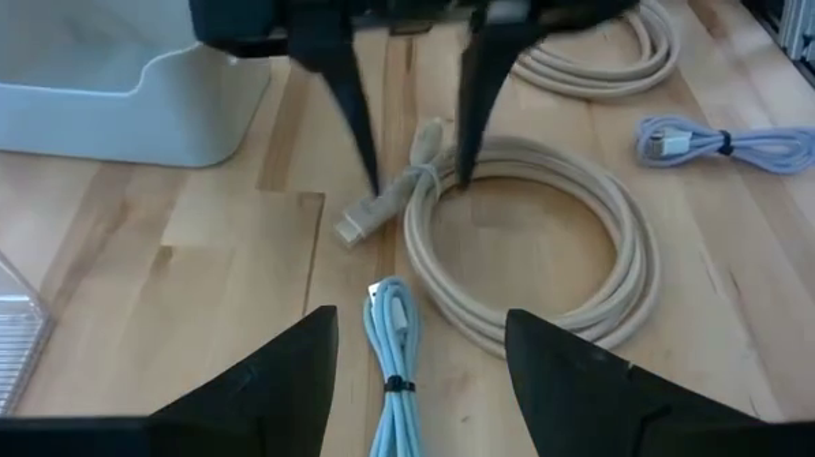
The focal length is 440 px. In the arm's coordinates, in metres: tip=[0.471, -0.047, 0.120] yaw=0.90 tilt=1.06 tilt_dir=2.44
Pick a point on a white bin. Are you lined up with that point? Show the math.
White bin: pixel (82, 77)
Going straight down, the gripper lands at: (399, 444)
Error right in the picture ≈ -0.230 m
Error up in the picture ≈ 0.255 m
Picture right, in the arm's axes = (cos(yaw), sin(yaw)) = (cos(0.90), sin(0.90)) = (0.622, 0.783)
Picture up, in the arm's axes = (-sin(yaw), cos(yaw)) = (-0.783, 0.622)
Move = error right * picture right + error up * picture up = -0.230 * (0.622, 0.783) + 0.255 * (-0.783, 0.622) = (-0.343, -0.021) m
Goal = tip + move = (0.471, -0.047) + (-0.343, -0.021) = (0.128, -0.068) m
Distance to move = sqrt((-0.343)^2 + (-0.021)^2) = 0.344 m
Lined up (within 0.02 m)? 0.344 >= 0.02, so no
